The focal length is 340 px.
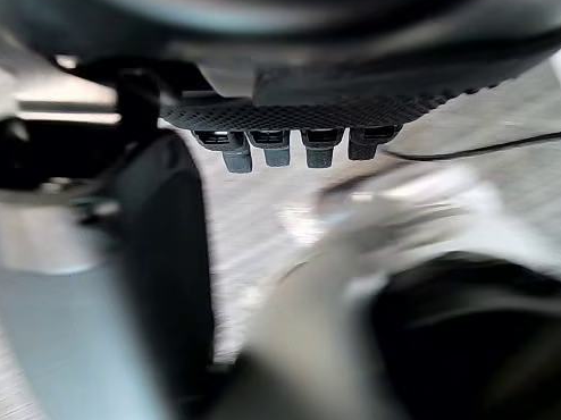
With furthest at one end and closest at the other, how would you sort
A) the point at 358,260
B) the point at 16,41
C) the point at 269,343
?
the point at 358,260 > the point at 269,343 > the point at 16,41

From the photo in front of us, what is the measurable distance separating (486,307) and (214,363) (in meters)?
0.08

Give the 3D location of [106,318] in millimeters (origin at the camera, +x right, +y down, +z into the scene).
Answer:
(-31, 19, 61)

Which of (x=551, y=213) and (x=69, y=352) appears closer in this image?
(x=69, y=352)

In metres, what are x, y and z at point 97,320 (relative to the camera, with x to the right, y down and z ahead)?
(-0.032, 0.020, 0.061)

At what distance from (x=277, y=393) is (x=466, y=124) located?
632mm

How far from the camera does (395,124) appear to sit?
9.3 cm

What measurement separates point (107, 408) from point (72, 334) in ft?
0.06

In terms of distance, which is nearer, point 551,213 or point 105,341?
point 105,341

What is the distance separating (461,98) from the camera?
58.2cm

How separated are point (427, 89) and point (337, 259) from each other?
0.229 ft

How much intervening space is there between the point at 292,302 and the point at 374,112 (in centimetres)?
5.1

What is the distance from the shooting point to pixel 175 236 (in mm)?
69

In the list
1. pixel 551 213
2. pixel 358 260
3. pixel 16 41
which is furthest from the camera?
pixel 551 213

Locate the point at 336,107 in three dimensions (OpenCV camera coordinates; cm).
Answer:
(1.3, -2.3, 7.9)

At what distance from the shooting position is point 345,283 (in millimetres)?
98

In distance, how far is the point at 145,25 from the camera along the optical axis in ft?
0.17

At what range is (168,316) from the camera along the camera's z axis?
0.07 meters

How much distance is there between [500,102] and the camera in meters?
0.57

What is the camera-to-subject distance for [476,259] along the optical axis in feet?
0.40

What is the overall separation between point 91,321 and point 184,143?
1.46 inches

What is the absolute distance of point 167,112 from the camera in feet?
0.25
